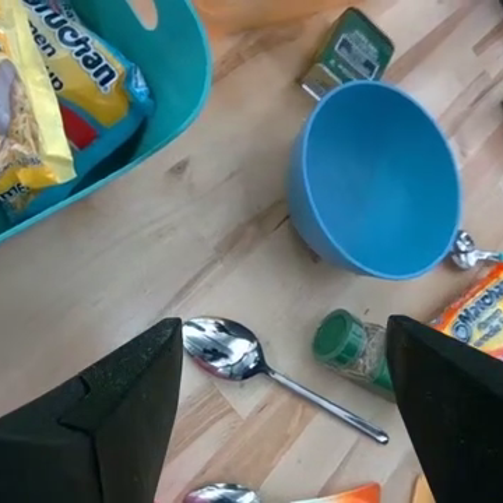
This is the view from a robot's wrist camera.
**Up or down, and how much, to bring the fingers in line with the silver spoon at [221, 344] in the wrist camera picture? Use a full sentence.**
In the end effector frame, the vertical misalignment between the approach axis and the silver spoon at [221, 344] is 11 centimetres down.

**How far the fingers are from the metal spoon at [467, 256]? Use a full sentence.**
From the fingertips, the distance to the metal spoon at [467, 256] comes to 39 centimetres.

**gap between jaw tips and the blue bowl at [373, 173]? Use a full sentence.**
The straight-line distance between the gripper tips and the blue bowl at [373, 173] is 32 centimetres.

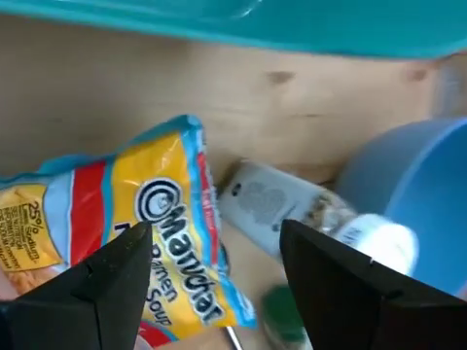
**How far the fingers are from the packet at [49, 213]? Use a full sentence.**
From the fingertips, the distance to the packet at [49, 213] comes to 7 centimetres.

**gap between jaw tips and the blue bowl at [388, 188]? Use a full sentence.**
The straight-line distance between the gripper tips and the blue bowl at [388, 188] is 13 centimetres.

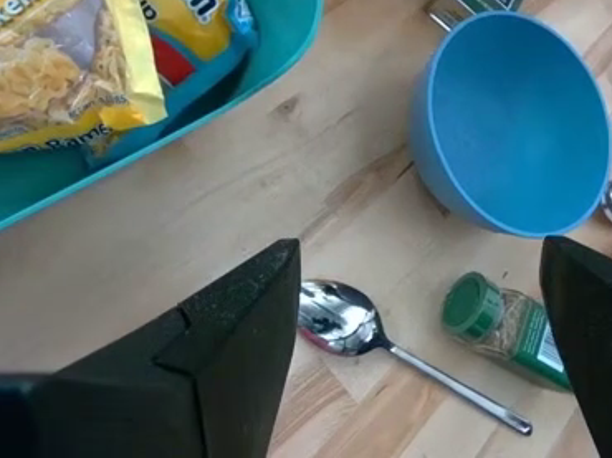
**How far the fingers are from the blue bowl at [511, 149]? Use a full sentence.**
From the fingertips, the distance to the blue bowl at [511, 149] comes to 31 centimetres.

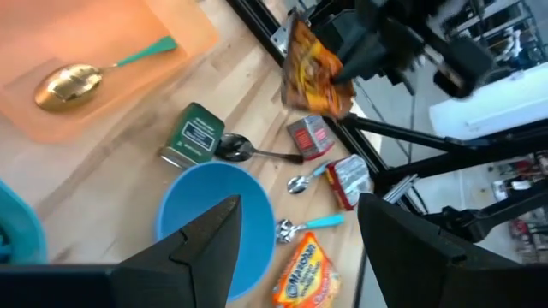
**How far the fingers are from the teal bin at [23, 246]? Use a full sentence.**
From the fingertips, the distance to the teal bin at [23, 246] comes to 19 centimetres.

